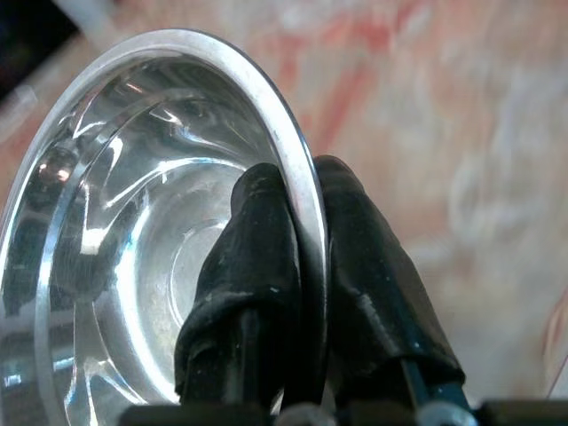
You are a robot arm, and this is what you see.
What is the true 3D distance from the spot at pixel (524, 381) to the spot at pixel (141, 51) (centimetres)? 17.0 centimetres
How do the spot at pixel (540, 97) and the spot at pixel (150, 289) compare, which is closer to the camera? the spot at pixel (150, 289)
Is the spot at pixel (141, 51) at less than 8.3 centimetres from the camera? Write 1 for yes and 0 for no. 0
The spot at pixel (524, 381) further away than the spot at pixel (554, 199)? Write 1 for yes and 0 for no. 0
Less than 7 centimetres from the camera: is that where the spot at pixel (125, 188) is? Write 1 for yes and 0 for no. 0
